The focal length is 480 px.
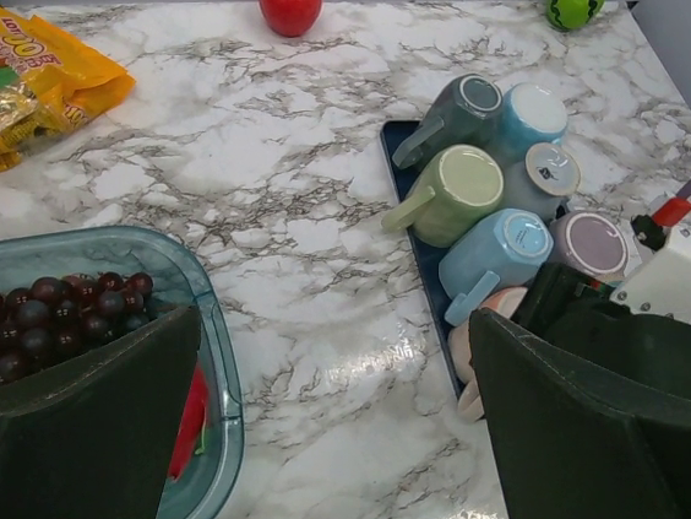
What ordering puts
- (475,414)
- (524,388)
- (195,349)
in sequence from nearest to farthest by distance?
(524,388) → (195,349) → (475,414)

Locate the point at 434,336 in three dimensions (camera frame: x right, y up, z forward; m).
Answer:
(0.094, -0.082, 0.507)

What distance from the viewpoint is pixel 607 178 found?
65.1cm

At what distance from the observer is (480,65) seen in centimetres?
68.4

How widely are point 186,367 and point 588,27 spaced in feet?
2.89

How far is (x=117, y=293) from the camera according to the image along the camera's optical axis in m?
0.39

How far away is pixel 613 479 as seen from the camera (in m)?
0.07

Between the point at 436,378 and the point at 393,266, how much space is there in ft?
0.42

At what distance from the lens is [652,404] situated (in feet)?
0.24

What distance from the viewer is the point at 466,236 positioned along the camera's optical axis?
0.50 meters

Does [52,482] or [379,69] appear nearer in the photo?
[52,482]

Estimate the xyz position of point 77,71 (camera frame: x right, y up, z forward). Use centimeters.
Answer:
(-26.8, 18.8, 48.0)

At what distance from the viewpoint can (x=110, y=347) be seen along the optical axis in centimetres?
10.9

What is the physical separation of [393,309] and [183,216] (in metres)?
0.24

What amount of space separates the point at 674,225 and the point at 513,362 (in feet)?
0.87

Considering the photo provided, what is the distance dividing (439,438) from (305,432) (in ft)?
0.43

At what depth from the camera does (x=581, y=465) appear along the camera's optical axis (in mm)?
77

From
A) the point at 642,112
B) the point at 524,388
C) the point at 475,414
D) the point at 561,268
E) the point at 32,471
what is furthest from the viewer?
the point at 642,112

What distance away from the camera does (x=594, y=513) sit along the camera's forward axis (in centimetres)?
7.4

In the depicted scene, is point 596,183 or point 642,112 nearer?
point 596,183

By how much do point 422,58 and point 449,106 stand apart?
0.656 ft

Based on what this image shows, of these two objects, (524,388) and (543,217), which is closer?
(524,388)

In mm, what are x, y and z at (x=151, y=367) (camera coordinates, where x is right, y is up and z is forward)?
(-47, -26, 116)
